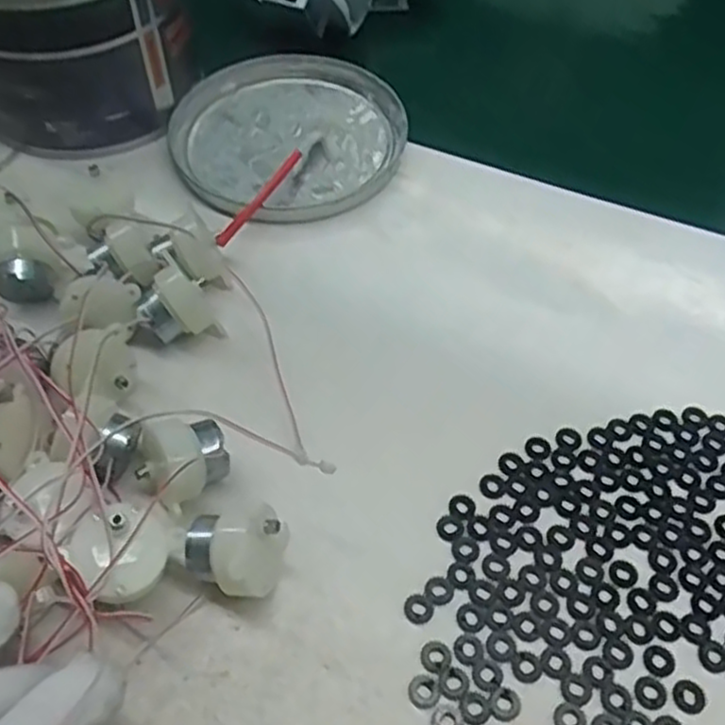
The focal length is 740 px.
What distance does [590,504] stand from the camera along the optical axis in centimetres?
29.5

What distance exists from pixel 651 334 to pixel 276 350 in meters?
0.17

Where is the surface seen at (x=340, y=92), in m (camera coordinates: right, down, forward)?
(-0.013, -0.163, 0.448)

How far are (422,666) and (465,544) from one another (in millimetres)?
49

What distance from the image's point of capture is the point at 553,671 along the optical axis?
258 mm

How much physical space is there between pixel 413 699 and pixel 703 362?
19.6cm

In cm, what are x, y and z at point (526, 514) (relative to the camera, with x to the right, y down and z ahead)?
(6.4, 6.0, 29.2)

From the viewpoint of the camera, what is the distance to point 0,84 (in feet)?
1.27

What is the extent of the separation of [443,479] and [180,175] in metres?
0.23

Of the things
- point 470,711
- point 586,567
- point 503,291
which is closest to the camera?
point 470,711

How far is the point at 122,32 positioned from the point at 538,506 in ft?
1.00

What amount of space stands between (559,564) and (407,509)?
0.06 metres

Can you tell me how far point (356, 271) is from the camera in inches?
14.03

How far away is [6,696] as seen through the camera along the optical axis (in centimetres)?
21.5

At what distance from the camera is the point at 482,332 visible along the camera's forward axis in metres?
0.35

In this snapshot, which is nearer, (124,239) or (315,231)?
(124,239)

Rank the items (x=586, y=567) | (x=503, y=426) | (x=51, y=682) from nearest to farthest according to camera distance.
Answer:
(x=51, y=682), (x=586, y=567), (x=503, y=426)

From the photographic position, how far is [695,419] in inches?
12.49

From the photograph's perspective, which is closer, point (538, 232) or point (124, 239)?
point (124, 239)

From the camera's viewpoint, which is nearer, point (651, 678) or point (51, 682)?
point (51, 682)

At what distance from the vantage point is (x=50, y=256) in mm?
349

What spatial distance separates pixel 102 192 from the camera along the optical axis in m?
0.36

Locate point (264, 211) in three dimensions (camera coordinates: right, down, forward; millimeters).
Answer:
(-49, -76, 376)
